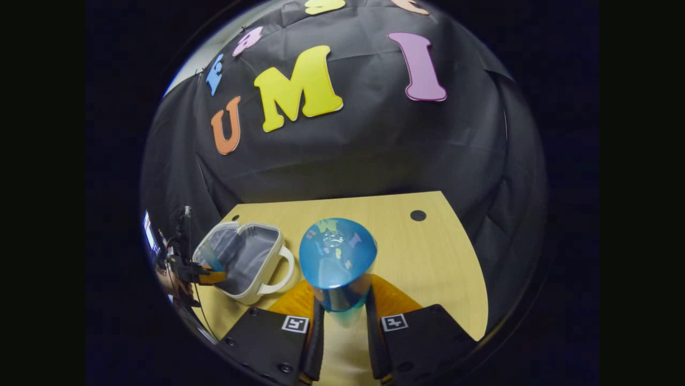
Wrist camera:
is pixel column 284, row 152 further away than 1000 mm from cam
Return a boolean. False
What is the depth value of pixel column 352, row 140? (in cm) Close to 58.9 cm.
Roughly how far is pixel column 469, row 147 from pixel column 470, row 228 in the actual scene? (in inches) About 20.2 in.
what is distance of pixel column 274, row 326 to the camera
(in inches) 2.5 in from the camera.
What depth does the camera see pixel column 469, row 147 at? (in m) It's 0.518 m away.
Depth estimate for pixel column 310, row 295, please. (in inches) 4.2 in.
